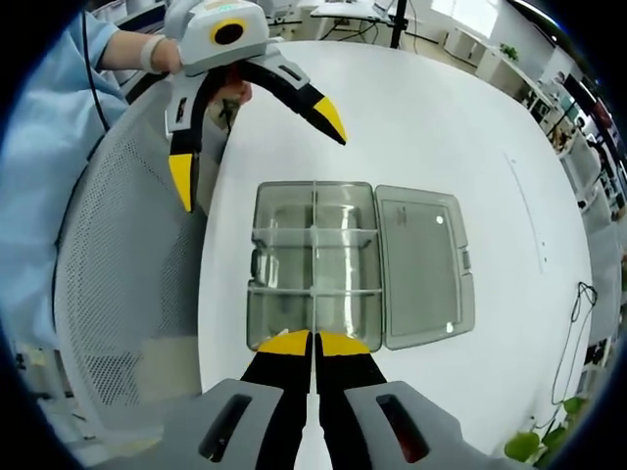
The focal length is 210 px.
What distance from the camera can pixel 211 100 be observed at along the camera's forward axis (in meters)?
0.154

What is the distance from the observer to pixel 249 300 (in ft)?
0.543

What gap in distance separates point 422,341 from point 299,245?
0.536 ft

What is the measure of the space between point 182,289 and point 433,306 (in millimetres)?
309

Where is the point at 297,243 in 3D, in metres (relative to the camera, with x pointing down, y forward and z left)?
(0.004, 0.220, 0.018)

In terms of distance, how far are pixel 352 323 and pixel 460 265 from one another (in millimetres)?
139

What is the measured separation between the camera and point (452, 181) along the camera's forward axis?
25.5 centimetres

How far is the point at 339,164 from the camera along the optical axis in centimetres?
26.1

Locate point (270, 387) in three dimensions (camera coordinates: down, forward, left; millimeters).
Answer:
(49, 55, 14)

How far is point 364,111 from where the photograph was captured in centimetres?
30.0

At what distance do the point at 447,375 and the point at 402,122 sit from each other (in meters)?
0.386

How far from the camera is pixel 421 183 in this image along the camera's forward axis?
0.253 m

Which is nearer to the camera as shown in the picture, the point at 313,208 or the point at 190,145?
the point at 190,145

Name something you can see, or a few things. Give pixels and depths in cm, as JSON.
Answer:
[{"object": "box", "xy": [256, 264], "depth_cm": 17.8}]

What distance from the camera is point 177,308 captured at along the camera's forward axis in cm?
22.6

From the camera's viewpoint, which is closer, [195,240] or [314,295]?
[314,295]

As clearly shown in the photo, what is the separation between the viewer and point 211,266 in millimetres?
222
